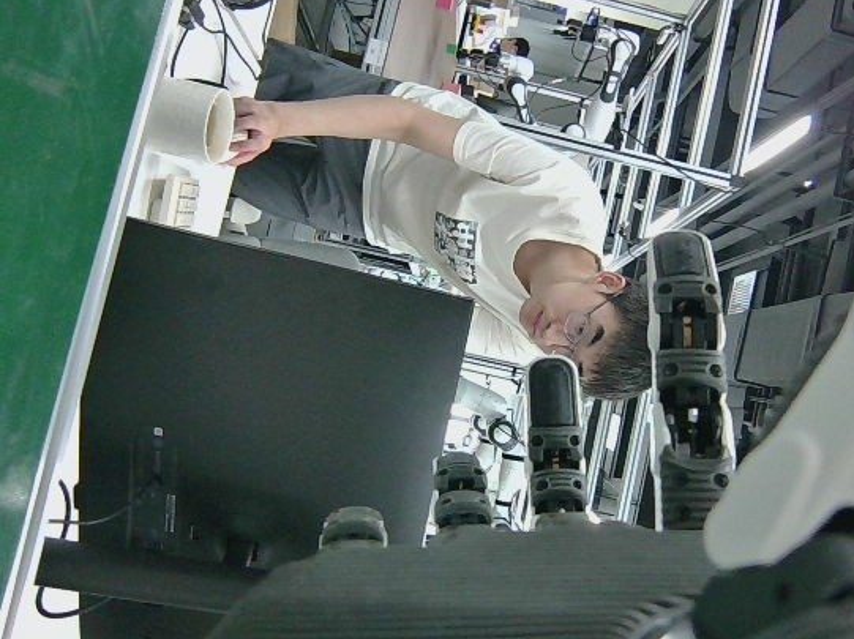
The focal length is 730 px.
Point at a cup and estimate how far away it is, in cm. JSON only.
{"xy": [191, 117], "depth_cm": 79.1}
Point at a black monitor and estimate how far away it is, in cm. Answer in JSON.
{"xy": [278, 384], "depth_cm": 61.8}
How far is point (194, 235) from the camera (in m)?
0.59
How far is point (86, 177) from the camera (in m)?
0.23
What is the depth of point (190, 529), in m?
0.67
